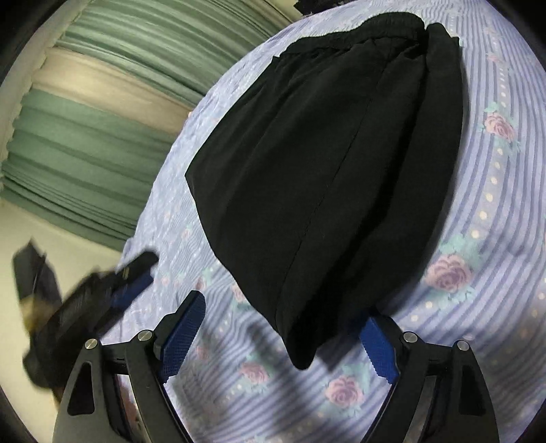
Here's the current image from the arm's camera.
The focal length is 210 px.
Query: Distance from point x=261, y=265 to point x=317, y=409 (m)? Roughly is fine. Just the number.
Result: 0.08
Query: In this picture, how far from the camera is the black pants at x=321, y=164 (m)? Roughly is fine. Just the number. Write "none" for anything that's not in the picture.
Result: 0.10
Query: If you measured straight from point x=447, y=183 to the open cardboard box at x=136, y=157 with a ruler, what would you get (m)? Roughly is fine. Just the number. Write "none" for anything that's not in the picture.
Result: none
